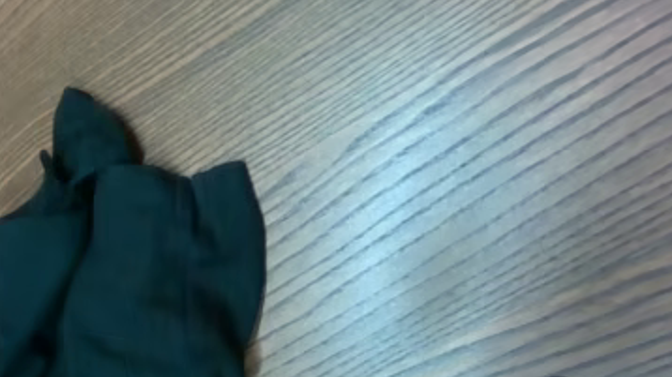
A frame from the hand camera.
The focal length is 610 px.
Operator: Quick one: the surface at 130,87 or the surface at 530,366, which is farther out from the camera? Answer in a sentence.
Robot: The surface at 130,87 is farther.
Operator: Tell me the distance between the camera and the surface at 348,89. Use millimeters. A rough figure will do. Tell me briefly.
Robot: 340 millimeters, roughly.
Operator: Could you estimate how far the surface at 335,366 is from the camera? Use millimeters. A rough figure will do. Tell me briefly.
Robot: 337 millimeters or so.
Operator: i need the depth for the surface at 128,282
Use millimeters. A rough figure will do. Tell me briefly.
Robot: Roughly 345 millimeters.
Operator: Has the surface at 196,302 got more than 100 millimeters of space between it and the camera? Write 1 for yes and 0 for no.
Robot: 1
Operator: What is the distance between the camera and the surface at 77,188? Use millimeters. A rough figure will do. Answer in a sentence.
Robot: I'd say 353 millimeters.
